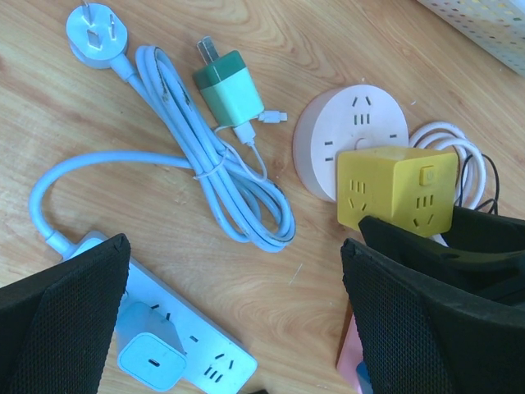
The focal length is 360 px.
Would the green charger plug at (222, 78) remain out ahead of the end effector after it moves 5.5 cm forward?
Yes.
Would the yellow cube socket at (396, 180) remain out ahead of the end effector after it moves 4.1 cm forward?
Yes.
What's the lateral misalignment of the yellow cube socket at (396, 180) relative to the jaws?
Right by 10.3 cm.
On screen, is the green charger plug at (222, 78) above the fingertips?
Yes.
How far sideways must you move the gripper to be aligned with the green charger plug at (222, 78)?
Left by 1.0 cm.
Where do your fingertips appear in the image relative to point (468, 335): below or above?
Above.
